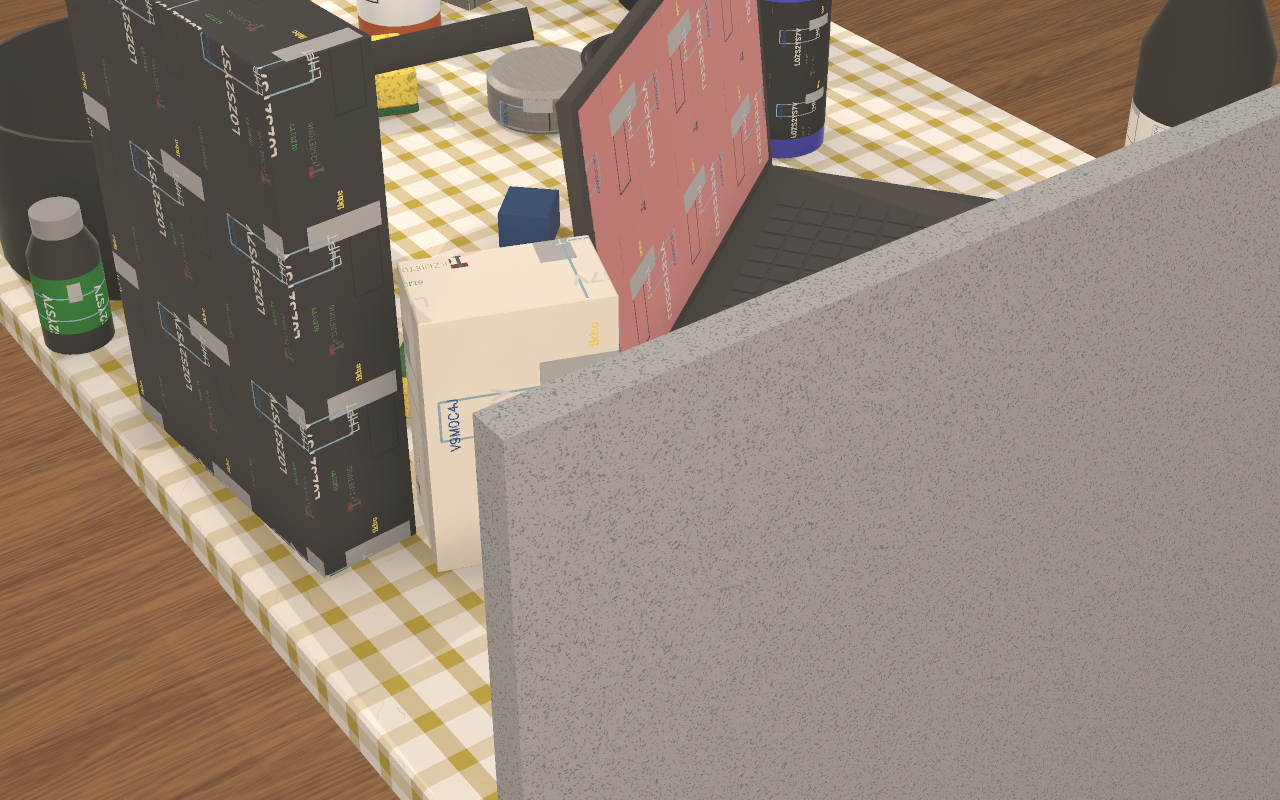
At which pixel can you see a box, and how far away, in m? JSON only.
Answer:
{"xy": [256, 255], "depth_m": 0.919}

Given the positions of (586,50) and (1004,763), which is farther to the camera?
(586,50)

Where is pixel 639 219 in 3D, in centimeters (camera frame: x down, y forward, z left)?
(-10.3, 109.3, 0.0)

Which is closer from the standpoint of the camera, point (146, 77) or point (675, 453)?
point (675, 453)

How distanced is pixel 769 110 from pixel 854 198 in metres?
0.101

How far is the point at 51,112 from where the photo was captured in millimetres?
1330

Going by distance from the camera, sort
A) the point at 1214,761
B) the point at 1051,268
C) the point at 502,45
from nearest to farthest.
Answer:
the point at 1051,268 → the point at 1214,761 → the point at 502,45

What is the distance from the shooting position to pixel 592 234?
3.360ft

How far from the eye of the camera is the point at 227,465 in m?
1.058

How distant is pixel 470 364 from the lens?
94.4cm

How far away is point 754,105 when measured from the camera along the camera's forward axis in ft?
4.252

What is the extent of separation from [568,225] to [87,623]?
0.986 meters

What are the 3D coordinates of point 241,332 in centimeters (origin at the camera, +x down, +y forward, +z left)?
(-3.4, 97.0, 20.1)

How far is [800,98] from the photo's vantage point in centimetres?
136.0

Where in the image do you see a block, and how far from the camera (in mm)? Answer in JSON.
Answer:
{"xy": [528, 216], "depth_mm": 1263}

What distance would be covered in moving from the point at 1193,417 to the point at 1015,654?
145 mm

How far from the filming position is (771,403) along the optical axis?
2.414 ft

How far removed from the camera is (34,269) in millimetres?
1151

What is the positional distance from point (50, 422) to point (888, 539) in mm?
1730
